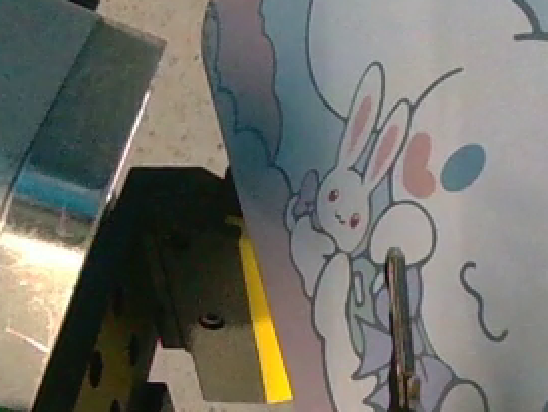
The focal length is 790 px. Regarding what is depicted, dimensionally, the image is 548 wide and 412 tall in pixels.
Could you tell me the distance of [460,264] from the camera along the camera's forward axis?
0.102 meters

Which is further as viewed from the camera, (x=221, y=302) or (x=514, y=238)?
(x=221, y=302)

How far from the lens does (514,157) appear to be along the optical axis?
0.319 ft

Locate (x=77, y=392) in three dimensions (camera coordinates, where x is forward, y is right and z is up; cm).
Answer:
(13.8, -3.2, -3.1)

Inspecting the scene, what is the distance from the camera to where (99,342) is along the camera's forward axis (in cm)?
14.7

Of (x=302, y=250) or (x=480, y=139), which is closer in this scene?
(x=480, y=139)

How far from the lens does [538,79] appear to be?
0.314 ft

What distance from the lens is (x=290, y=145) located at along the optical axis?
0.443 feet

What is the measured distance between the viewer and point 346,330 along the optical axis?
118mm

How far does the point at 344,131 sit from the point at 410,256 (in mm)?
25

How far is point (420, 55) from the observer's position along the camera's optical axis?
0.113m

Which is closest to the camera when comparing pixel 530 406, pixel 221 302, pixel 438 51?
pixel 530 406

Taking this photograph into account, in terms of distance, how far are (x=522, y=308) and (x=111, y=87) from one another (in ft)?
0.190

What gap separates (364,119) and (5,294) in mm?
56

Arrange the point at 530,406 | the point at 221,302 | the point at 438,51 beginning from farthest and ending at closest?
the point at 221,302
the point at 438,51
the point at 530,406

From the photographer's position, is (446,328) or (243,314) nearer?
(446,328)

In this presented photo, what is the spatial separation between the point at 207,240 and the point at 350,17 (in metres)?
0.060

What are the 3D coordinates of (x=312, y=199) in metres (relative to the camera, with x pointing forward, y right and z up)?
(0.129, 0.007, 0.001)

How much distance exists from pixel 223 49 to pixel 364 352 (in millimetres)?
71

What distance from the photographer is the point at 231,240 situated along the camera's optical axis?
0.542 ft

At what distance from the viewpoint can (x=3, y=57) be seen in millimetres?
98

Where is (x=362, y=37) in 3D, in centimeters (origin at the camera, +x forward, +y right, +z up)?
(12.4, 1.4, 2.7)

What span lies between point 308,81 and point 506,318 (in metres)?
0.057
